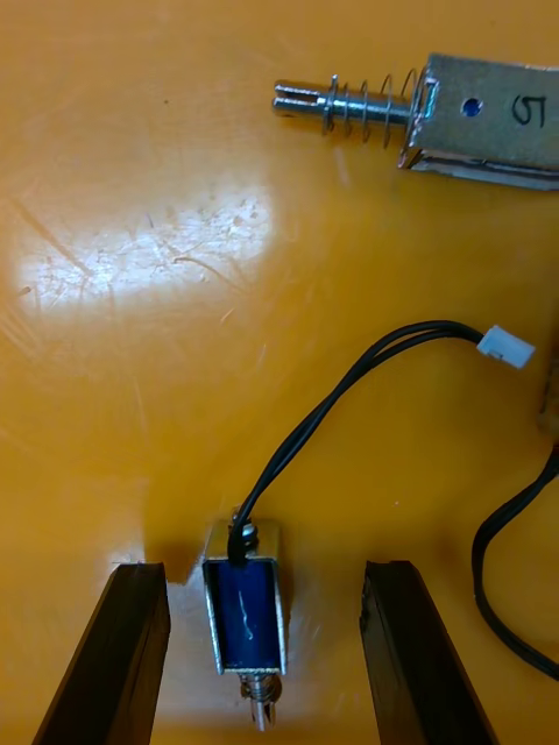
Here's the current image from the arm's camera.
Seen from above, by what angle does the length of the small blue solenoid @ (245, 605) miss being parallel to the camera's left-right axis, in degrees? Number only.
85

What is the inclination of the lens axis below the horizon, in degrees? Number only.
75

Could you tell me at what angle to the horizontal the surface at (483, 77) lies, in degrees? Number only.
2

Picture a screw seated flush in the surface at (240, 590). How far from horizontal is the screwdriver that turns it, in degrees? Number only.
88

